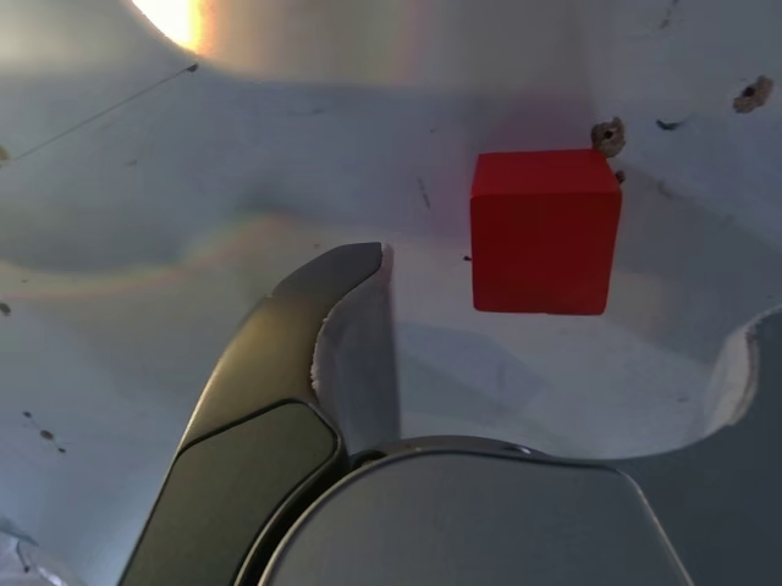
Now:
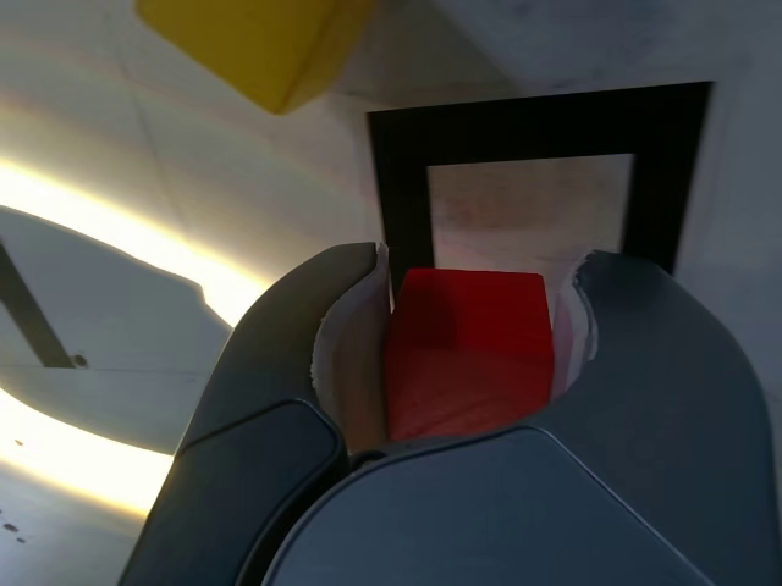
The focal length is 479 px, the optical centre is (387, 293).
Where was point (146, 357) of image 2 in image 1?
[50, 108]
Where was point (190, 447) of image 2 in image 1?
on the gripper
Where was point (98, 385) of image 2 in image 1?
[29, 180]
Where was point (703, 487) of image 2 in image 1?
on the gripper
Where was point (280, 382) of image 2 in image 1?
on the gripper
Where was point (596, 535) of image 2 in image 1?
on the gripper
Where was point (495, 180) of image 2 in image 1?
out of view
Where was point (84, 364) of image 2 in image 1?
[6, 154]
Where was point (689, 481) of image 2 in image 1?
on the gripper
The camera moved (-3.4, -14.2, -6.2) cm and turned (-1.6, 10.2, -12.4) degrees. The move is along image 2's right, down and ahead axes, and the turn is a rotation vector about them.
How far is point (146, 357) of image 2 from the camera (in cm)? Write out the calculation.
Same point in image 1: (50, 108)
Lens distortion: small
Corrected for the turn = (50, 108) rotated by (1.6, -10.2, 12.4) degrees = (-42, -28)
Disparity in y = -28 - 357 = -385 px
Pixels from centre = -28 - 293 = -321 px
Depth = (focal length * move down - pixels from centre * move ahead) / disparity = (479 * (-14.2) - (-321) * (-6.2)) / (-385) = (-6801.8 - 1990.2) / (-385) = -8792 / (-385) = 22.8 cm
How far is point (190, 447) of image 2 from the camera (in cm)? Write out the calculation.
Same point in image 1: it moves with the camera, so can't triangulate
Depth ≈ 6.9 cm
